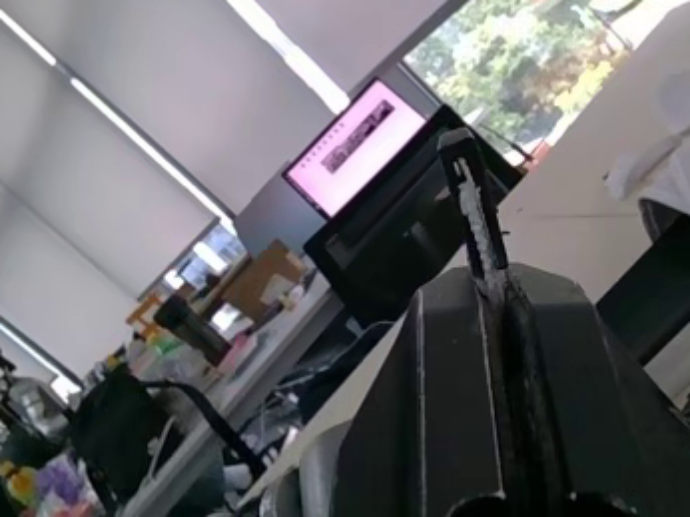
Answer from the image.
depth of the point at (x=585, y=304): 80 millimetres
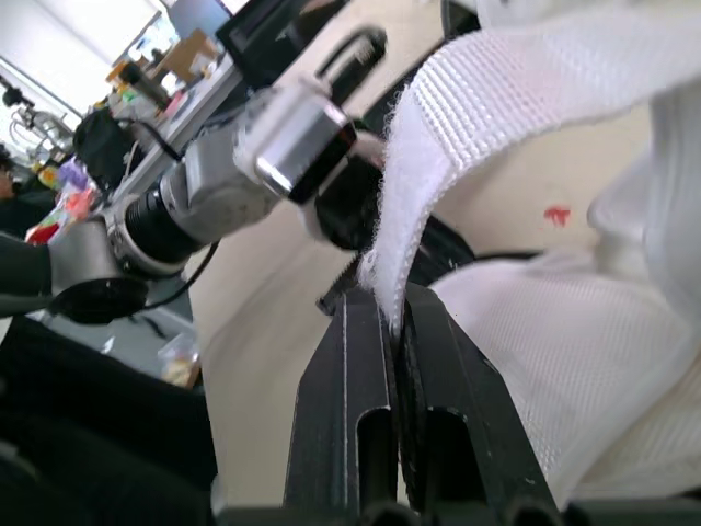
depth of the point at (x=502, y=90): 73 millimetres
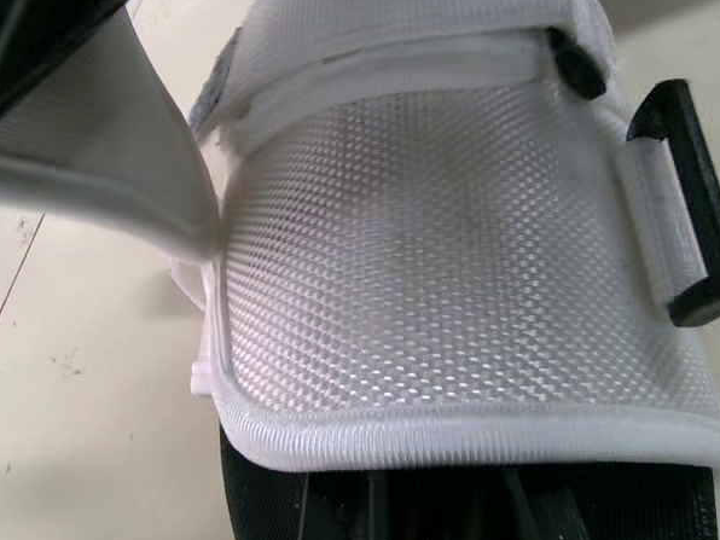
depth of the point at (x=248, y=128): 86 millimetres
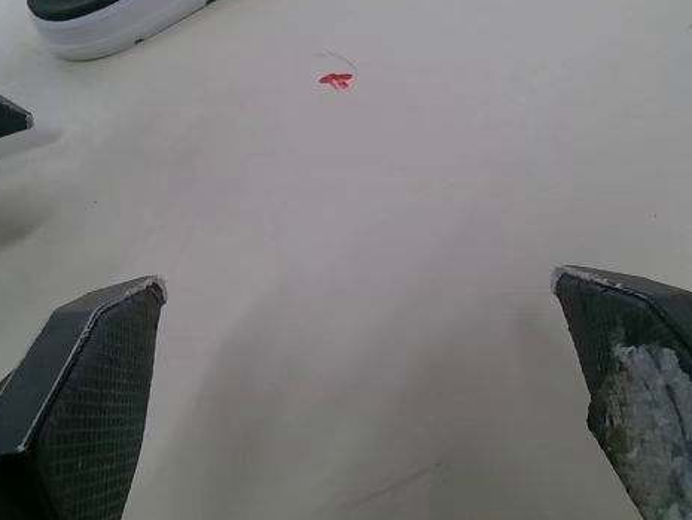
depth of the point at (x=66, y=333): 71 millimetres
